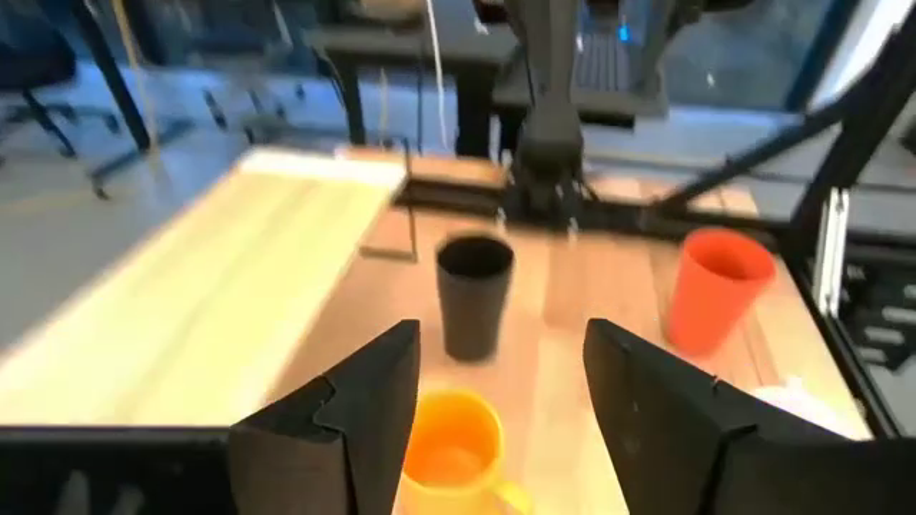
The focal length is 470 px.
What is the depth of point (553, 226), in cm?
71.3
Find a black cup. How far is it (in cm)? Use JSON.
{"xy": [475, 292], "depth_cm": 43.4}
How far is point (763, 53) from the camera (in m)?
3.013
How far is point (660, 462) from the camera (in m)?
0.073
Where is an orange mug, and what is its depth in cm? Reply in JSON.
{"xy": [451, 444], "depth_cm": 42.0}
